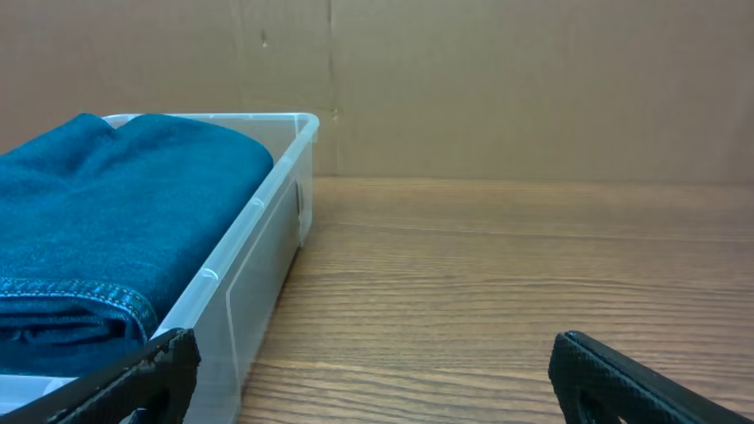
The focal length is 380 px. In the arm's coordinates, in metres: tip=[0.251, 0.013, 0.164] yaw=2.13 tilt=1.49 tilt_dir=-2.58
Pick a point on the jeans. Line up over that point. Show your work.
Jeans: at (106, 193)
Where the gripper would land: below the picture
Offset right in the picture ≈ -0.215 m
Offset up in the picture ≈ 0.204 m
Picture right, in the arm's axes = (cos(yaw), sin(yaw)) = (cos(2.13), sin(2.13)) = (-0.531, 0.848)
Picture up, in the arm's axes = (-sin(yaw), cos(yaw)) = (-0.848, -0.531)
Move = offset right * picture right + offset up * picture up = -0.215 * (-0.531, 0.848) + 0.204 * (-0.848, -0.531) = (-0.059, -0.291) m
New position = tip + move = (0.251, 0.013) + (-0.059, -0.291) = (0.192, -0.278) m
Distance to move = sqrt((-0.059)^2 + (-0.291)^2) = 0.297 m
Lined up to begin with (within 0.02 m)? 0.297 >= 0.02, so no
